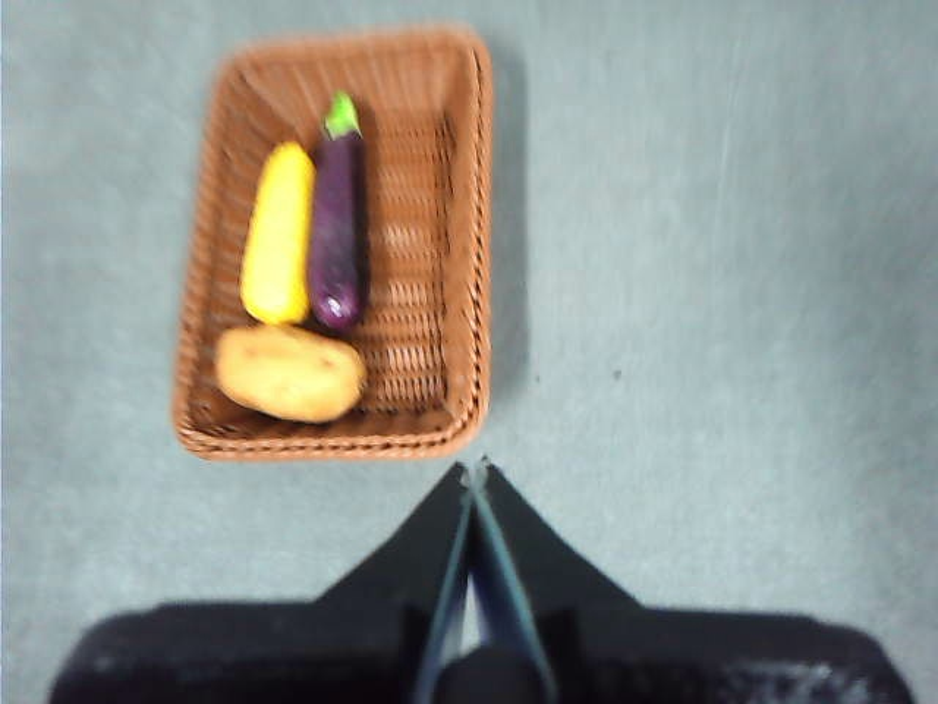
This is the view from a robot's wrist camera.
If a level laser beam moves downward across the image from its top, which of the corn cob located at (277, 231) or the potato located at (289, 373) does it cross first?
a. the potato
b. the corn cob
b.
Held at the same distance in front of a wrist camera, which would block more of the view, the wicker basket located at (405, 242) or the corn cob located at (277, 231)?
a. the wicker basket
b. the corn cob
a.
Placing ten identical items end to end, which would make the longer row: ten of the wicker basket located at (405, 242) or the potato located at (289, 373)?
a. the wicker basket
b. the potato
a.
